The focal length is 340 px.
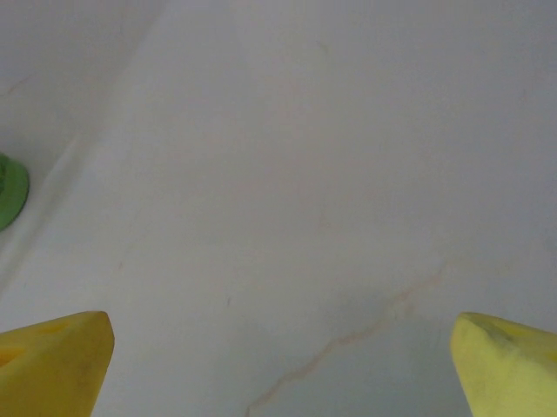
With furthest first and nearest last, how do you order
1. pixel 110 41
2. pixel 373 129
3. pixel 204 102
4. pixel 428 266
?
1. pixel 110 41
2. pixel 204 102
3. pixel 373 129
4. pixel 428 266

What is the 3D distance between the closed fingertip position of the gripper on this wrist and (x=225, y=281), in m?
0.067

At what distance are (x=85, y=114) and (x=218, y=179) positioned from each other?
0.101 m

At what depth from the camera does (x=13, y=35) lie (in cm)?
24.3

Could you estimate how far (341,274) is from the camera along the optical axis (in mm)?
147

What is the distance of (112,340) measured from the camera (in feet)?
0.316

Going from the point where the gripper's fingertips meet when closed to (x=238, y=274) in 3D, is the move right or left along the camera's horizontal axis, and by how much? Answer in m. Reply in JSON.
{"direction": "left", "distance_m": 0.019}

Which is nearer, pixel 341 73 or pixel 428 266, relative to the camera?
pixel 428 266

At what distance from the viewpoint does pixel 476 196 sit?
146mm

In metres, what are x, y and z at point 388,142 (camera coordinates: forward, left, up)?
(0.161, -0.053, 0.031)

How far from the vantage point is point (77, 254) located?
0.581ft

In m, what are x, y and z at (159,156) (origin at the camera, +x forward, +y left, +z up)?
(0.185, 0.063, 0.028)

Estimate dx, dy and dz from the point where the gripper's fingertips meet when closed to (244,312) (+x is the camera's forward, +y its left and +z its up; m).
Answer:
(0.057, 0.015, -0.012)

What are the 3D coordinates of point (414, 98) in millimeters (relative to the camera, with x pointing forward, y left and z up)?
(165, -67, 53)

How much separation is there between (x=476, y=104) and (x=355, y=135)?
57 millimetres

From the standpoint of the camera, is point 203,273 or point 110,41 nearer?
point 203,273

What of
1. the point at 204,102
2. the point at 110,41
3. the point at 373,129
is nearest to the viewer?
the point at 373,129

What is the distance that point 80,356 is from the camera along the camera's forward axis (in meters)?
0.081

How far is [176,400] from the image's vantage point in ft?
0.477

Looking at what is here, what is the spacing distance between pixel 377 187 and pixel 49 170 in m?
0.184

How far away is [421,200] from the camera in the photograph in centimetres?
15.0

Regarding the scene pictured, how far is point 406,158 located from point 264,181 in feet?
0.220

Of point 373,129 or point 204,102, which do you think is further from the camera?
point 204,102

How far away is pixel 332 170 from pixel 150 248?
97mm

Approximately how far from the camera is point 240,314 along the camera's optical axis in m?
0.151

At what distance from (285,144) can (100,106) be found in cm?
11.9

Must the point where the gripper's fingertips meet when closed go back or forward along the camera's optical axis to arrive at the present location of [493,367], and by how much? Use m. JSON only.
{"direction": "back", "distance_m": 0.017}
